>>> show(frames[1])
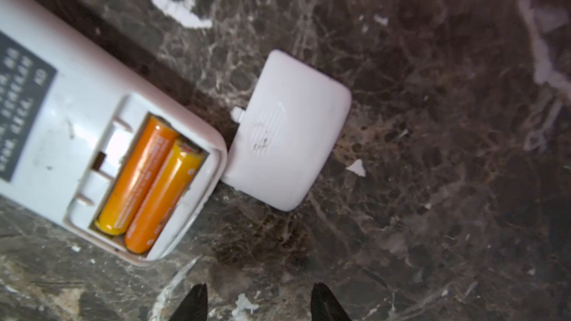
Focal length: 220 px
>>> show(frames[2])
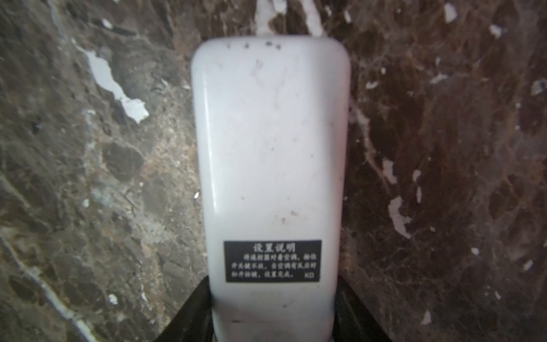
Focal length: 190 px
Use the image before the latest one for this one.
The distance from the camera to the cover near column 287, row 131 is 3 inches.
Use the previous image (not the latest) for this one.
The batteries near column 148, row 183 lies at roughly 3 inches from the camera.
